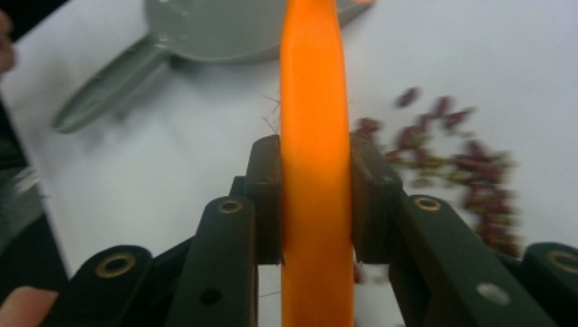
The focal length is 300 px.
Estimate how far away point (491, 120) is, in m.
0.18
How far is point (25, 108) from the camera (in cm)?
29.1
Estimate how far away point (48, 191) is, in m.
0.25
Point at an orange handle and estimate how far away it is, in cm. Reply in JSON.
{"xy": [318, 251], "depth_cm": 8.2}
